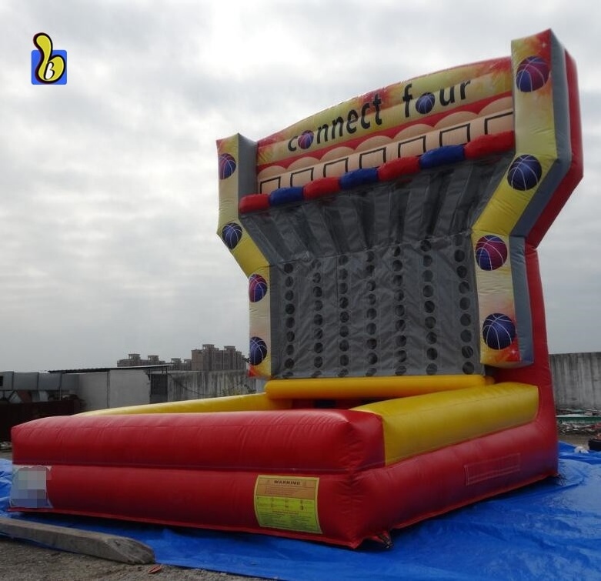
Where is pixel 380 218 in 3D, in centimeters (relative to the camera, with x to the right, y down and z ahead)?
(67, -61, 536)

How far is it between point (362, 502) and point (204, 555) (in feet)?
2.61

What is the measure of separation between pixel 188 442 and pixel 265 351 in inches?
96.8

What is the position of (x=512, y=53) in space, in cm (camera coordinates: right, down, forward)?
(158, -177, 478)

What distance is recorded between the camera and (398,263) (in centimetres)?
527

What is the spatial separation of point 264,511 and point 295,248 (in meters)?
3.10

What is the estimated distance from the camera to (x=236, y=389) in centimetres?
1305

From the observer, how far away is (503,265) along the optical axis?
471 cm

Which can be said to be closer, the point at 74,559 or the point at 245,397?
the point at 74,559

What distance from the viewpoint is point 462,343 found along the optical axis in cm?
486

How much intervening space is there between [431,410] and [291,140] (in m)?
3.40

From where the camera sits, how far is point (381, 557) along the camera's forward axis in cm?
284

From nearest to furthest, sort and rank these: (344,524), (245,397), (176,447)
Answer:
(344,524)
(176,447)
(245,397)

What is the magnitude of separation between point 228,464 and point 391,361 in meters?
2.20

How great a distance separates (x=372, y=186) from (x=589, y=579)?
11.3ft

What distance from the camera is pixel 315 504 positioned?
2.99 meters

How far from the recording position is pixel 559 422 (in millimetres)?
9172

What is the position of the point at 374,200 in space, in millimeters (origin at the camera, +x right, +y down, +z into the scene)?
(617, -752, 5336)

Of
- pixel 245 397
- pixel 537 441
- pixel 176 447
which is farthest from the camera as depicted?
pixel 245 397

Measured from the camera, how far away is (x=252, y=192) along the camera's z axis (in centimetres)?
617

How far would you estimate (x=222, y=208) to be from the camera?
6145mm

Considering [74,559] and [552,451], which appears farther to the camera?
[552,451]
